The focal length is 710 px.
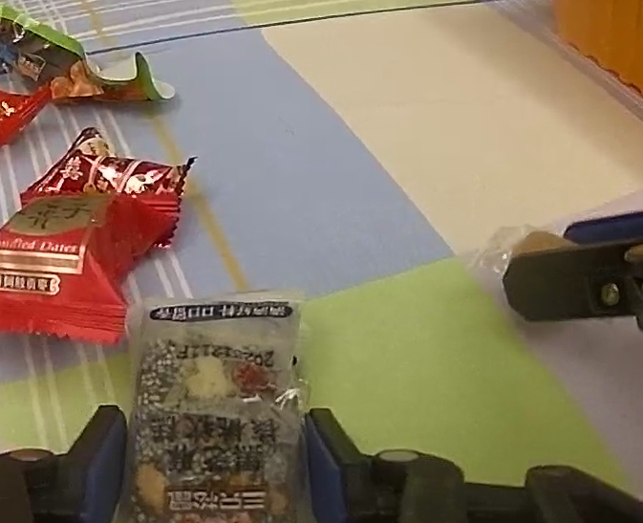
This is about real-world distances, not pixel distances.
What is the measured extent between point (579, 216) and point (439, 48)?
0.13 meters

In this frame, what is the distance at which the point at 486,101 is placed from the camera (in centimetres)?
31.0

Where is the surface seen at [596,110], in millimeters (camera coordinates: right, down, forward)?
(133, -71, 319)

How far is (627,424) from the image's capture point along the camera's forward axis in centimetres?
18.8

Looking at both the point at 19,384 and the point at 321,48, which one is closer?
the point at 19,384

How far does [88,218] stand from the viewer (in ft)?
0.59

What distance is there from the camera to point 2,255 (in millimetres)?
169

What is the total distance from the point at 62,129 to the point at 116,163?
5.8 centimetres

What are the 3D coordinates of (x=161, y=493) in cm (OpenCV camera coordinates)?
(-3.1, 4.7, 13.5)

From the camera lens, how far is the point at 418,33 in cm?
35.5

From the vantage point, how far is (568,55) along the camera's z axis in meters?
0.36

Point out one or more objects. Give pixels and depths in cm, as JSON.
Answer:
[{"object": "checked tablecloth", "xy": [428, 143], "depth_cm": 28.1}]

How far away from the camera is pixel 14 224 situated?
6.90 inches

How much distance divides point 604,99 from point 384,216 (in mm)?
160

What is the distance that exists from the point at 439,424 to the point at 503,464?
20 mm

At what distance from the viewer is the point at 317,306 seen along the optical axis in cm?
21.1

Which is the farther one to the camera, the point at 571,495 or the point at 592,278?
the point at 592,278

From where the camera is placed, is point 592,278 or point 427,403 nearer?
point 592,278
